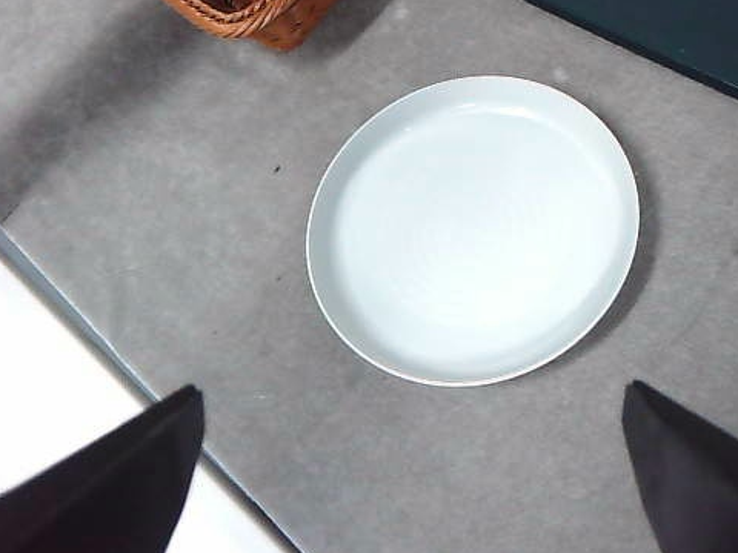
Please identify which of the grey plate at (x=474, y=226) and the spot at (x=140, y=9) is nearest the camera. It's the grey plate at (x=474, y=226).
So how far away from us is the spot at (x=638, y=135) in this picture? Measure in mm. The depth is 377 millimetres.
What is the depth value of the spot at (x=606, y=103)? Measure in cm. Roughly 39.0 centimetres.
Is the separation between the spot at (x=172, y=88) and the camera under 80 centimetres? yes
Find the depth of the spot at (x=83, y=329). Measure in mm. Its depth is about 471 millimetres.
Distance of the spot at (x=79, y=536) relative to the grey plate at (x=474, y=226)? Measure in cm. I'd say 32.0 centimetres.
